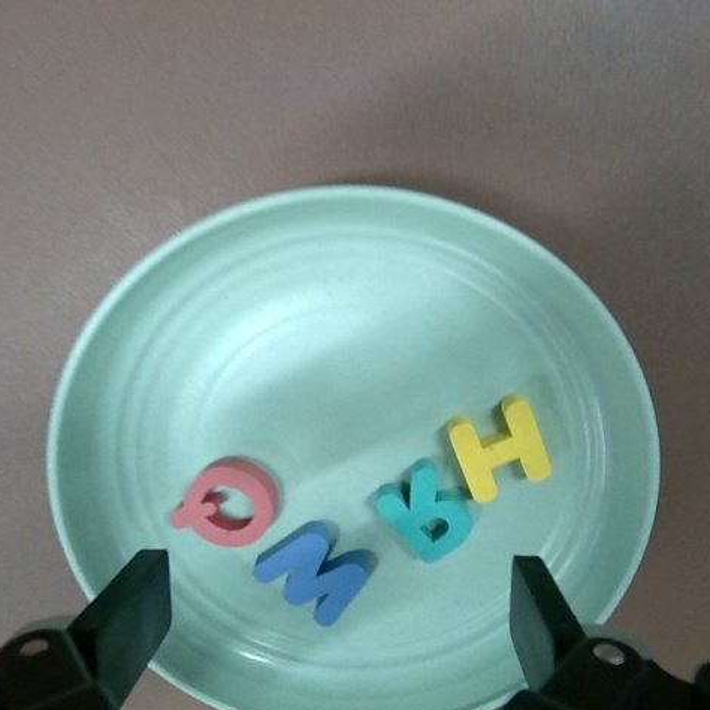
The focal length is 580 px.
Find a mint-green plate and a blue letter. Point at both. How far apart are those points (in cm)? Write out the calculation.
Mint-green plate: pixel (308, 332), depth ≈ 19.9 cm
Blue letter: pixel (335, 582), depth ≈ 21.8 cm
Gap across the image ≈ 9.3 cm
Depth gap = 21.8 - 19.9 = 1.9 cm
Total distance = √(gap across the image² + depth gap²) = √(9.3² + 1.9²) = 9.5 cm
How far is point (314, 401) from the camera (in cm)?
20.5
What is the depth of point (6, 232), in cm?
19.2
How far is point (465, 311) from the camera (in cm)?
19.4
